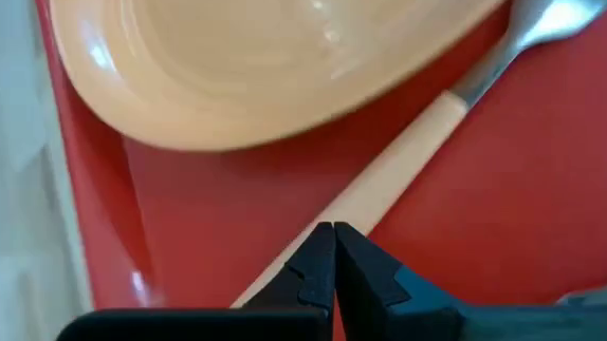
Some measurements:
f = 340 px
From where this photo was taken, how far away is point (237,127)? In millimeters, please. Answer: ~137 mm
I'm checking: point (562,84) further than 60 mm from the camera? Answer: Yes
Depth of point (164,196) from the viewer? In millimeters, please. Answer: ~178 mm
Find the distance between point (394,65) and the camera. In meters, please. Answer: ~0.116 m
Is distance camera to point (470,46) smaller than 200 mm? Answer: Yes
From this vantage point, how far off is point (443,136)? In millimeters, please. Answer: ~118 mm
